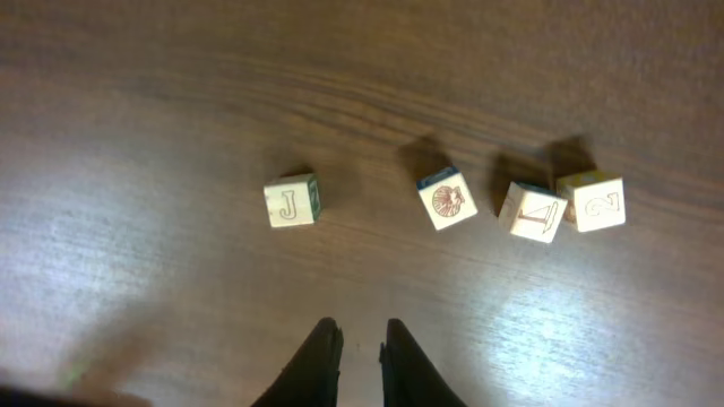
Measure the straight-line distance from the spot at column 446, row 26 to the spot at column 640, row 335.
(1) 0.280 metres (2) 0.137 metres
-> 1
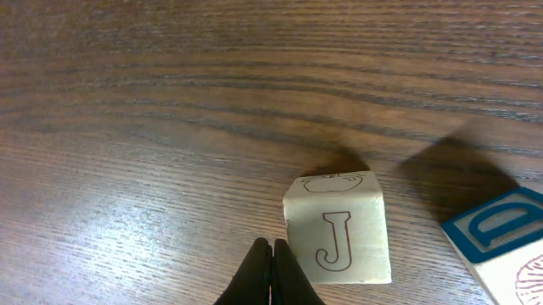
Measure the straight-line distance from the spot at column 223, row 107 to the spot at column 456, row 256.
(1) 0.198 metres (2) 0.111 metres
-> 2
